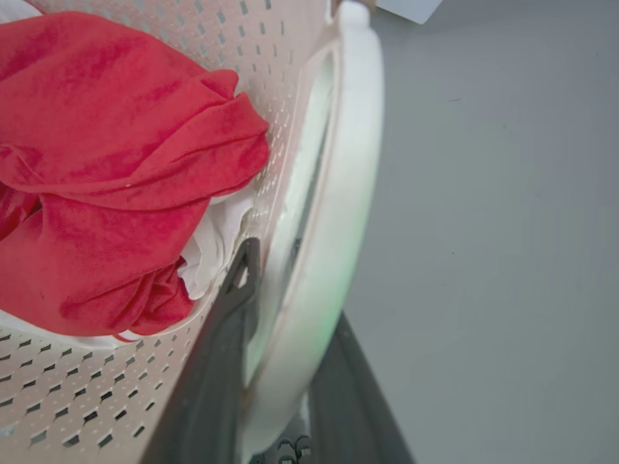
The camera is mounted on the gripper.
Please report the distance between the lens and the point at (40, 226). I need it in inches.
It's about 5.9 inches away.
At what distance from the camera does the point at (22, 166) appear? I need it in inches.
Around 5.6 inches.
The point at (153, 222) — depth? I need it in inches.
Roughly 6.1 inches.
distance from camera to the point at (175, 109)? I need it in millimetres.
The camera is 156 millimetres from the point at (175, 109).
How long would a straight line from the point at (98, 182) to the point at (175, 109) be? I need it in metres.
Best guess: 0.053 metres.
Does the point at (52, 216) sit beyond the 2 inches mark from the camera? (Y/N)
Y.
